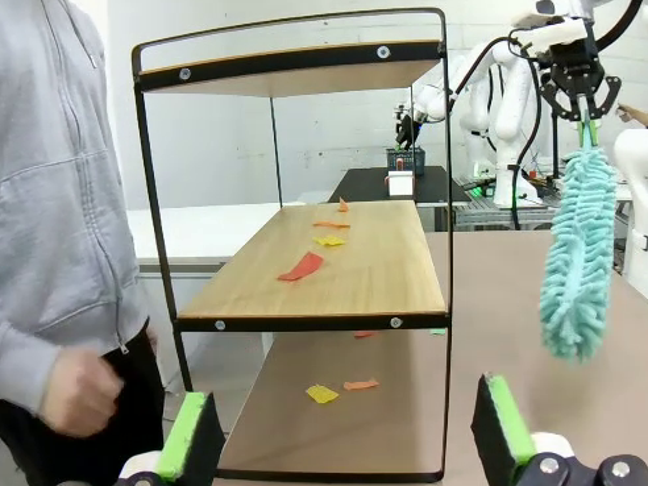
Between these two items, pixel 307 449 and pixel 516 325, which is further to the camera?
pixel 516 325

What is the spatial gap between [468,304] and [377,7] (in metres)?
3.133

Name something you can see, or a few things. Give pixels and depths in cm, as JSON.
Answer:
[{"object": "shelf", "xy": [328, 260], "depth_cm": 44.3}]

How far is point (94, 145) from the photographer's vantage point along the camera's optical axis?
0.583m

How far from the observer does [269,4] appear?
129.16 inches

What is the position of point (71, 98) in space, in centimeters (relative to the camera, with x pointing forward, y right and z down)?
(54.4, -32.8, -19.1)

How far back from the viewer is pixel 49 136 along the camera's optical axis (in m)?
0.497

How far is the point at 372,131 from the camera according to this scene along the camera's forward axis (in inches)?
136.12

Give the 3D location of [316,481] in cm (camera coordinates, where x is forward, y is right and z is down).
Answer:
(37.4, -0.5, 20.4)

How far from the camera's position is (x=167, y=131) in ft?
7.114

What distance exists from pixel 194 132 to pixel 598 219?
234.4 centimetres

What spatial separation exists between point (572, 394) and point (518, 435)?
0.435 metres

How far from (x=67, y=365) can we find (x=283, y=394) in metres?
0.236

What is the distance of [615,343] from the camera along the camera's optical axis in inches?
21.48

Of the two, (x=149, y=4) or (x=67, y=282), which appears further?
(x=149, y=4)

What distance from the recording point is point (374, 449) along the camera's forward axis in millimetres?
411

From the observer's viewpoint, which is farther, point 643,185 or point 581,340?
point 643,185

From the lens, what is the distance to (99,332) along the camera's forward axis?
57.7cm
